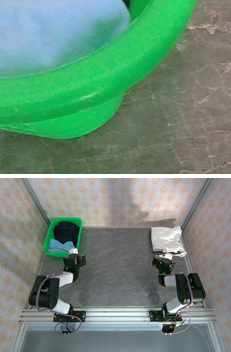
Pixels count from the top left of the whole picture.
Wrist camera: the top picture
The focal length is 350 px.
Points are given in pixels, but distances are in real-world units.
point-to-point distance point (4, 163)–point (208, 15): 16.4 centimetres.
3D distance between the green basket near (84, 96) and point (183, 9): 4.5 centimetres.
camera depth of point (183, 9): 11.6 centimetres.
